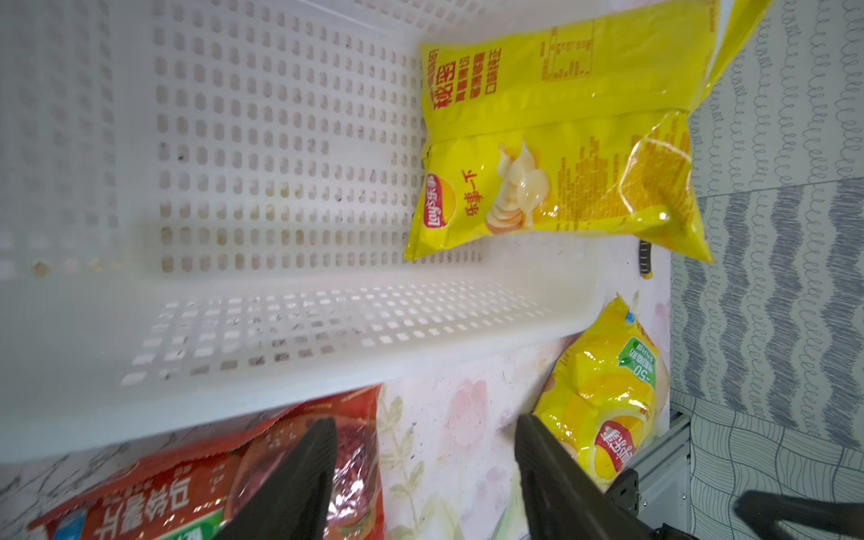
<question>What's the along-axis gap between the gripper tips and the leaning bag at pixel <552, 140> in inches? Answer in JSON.</question>
<answer>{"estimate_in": 5.5}</answer>
<question>Is the leaning bag at pixel <552, 140> rightward of where the gripper currently is? Answer in JSON.</question>
<answer>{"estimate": true}</answer>
